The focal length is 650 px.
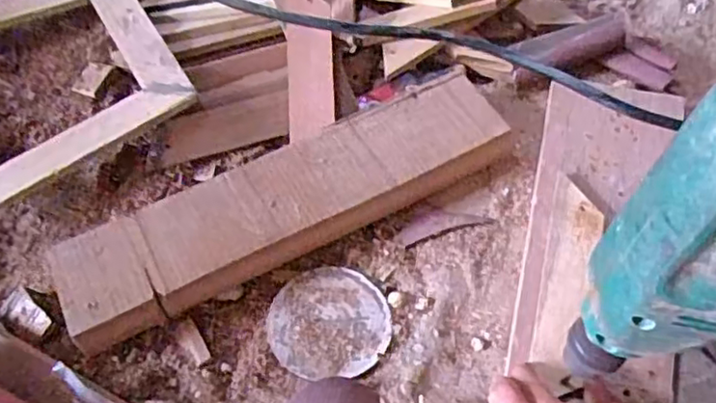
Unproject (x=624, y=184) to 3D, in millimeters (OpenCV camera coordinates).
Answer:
(196, -12, 477)

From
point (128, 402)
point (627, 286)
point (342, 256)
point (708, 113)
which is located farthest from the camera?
point (342, 256)

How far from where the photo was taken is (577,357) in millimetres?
356

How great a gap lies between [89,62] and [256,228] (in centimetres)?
24.2

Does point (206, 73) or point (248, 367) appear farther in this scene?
point (206, 73)

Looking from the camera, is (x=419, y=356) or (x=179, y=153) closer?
(x=419, y=356)

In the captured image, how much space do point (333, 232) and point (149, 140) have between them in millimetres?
167

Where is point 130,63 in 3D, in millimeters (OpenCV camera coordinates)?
(-185, -113, 528)

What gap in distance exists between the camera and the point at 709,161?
23.3 centimetres

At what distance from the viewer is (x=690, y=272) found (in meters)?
0.260

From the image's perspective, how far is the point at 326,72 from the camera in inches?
20.29

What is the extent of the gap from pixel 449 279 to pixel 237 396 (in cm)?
16.5

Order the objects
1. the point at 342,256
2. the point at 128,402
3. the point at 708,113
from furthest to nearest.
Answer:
the point at 342,256, the point at 128,402, the point at 708,113

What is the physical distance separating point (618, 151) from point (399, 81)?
18.1cm

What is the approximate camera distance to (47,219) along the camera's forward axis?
0.500 metres

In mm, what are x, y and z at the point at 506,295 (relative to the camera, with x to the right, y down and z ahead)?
(104, 66, 456)

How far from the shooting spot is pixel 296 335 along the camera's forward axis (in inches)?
17.28

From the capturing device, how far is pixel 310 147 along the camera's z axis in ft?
1.583

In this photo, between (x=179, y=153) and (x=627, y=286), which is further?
(x=179, y=153)

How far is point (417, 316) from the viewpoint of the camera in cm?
45.0

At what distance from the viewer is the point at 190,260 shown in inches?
16.99

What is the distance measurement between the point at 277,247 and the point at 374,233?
0.250ft
